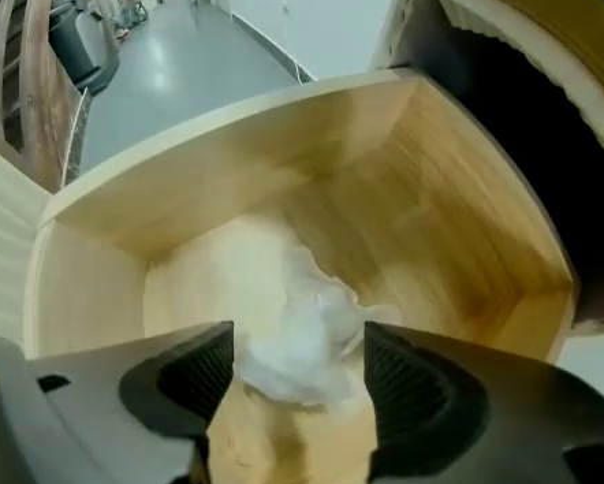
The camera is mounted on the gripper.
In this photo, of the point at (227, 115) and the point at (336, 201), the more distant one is the point at (336, 201).
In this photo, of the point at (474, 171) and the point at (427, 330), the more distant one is the point at (427, 330).
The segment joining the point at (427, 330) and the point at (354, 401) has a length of 8.7 centimeters.
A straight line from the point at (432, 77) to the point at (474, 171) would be 8.6 centimeters long.
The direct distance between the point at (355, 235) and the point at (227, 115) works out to 14.1 centimeters.
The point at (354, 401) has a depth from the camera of 14.3 centimeters.
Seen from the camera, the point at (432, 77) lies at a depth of 12.5 centimeters.
